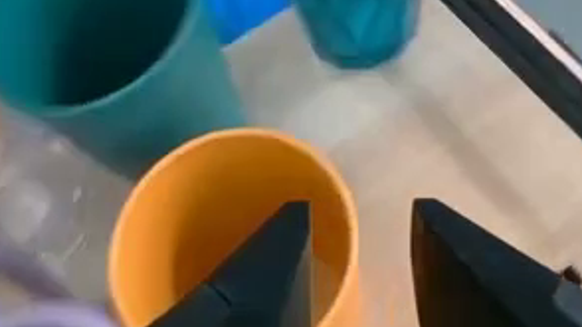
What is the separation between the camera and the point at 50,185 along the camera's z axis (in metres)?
0.334

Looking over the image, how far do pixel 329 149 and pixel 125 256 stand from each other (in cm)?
13.6

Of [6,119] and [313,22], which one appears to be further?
[6,119]

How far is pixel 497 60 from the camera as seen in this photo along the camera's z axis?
0.316m

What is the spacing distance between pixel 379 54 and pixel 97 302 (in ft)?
0.596

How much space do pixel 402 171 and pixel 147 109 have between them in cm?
13.7

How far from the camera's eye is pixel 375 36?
307mm

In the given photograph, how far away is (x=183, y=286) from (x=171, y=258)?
0.013 meters

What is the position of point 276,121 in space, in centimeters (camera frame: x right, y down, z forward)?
(-0.7, -2.2, 33.0)

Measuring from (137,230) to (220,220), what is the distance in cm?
3.8

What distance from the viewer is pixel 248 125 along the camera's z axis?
0.332 m

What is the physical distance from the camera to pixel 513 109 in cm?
30.6

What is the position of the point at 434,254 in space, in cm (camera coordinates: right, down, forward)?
(2.0, 1.3, 9.0)

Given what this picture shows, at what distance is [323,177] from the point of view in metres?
0.207

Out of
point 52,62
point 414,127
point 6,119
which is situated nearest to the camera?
point 52,62

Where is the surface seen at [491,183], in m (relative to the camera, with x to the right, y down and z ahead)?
(0.093, 0.009, 0.296)

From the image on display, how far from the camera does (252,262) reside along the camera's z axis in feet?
0.261

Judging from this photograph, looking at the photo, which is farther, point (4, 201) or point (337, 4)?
point (4, 201)

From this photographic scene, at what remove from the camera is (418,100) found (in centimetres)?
31.9

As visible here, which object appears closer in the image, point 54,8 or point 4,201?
point 54,8

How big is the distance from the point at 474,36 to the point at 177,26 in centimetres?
15.3

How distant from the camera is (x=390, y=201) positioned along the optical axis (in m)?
0.303

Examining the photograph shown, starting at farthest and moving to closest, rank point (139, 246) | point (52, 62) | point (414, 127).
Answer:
point (414, 127)
point (52, 62)
point (139, 246)
